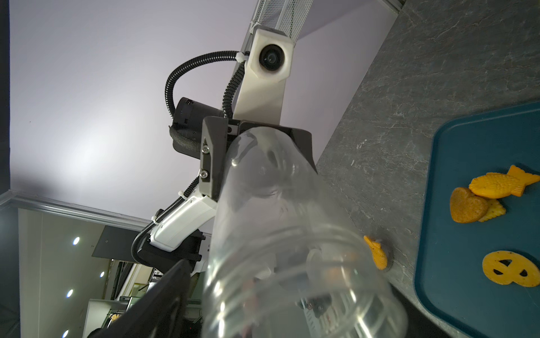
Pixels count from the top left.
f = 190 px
Input: The heart at (469, 207), relative to the gripper: left side or right side?
Output: right
Input: Compute the distance along the gripper's forward axis from the finger tips to the heart at (469, 207). In millimetres, please.
Output: 160
Input: How far must the jaws travel forward to reach the level of the teal tray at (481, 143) (millimetres)?
Output: 225
Input: how far forward along the tool axis is the fish at (492, 186) relative to the finger tips
In millimetres, please.
Output: 161
Input: lateral delta fingertips to the fish at (492, 186)
In millimetres, please.
Output: 303 right
Input: I need to line up with the teal tray. How far sideways (millimetres)?
Output: 334 right
